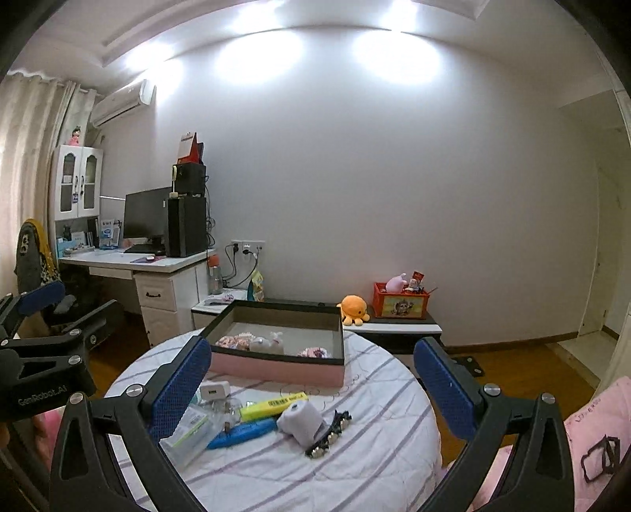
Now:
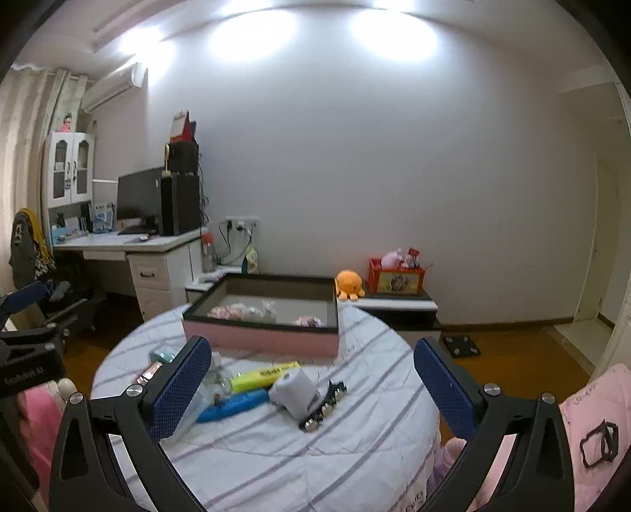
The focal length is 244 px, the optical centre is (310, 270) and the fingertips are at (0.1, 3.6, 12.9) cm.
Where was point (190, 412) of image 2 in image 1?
[200, 437]
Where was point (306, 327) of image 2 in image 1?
[313, 357]
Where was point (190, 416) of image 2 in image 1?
[201, 443]
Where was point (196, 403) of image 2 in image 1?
[206, 431]
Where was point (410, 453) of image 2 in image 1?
[410, 478]
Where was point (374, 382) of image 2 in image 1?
[377, 411]
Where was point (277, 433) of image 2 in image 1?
[284, 460]
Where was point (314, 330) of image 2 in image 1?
[320, 361]
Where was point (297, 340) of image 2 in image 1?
[303, 370]
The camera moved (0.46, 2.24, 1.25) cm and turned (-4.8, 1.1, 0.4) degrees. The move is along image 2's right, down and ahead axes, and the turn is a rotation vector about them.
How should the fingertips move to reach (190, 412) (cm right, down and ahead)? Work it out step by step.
Match in image 1: (200, 437)
Lens distortion: too large to triangulate
Estimated depth ≈ 22.7 cm
Right of the camera ≈ -14.2 cm
Down from the camera ≈ 16.9 cm
From the fingertips = (right, down, depth) - fingertips = (-14.2, 16.9, 22.7) - (0.1, 3.6, 12.9) = (-14.3, 13.3, 9.8) cm
Between the fingers? no
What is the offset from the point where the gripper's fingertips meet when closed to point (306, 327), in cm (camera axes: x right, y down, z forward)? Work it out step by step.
Match in image 1: (313, 357)
Lens distortion: small
Corrected for the turn = (313, 357) rotated by (4.8, -1.1, -0.4) degrees = (309, 335)
Disparity in y = 335 - 327 = 8 px, too small to triangulate
Estimated depth ≈ 37.4 cm
Right of the camera ≈ -0.6 cm
Down from the camera ≈ 8.9 cm
From the fingertips = (right, down, depth) - fingertips = (-0.6, 8.9, 37.4) - (0.1, 3.6, 12.9) = (-0.7, 5.3, 24.5) cm
Between the fingers? no
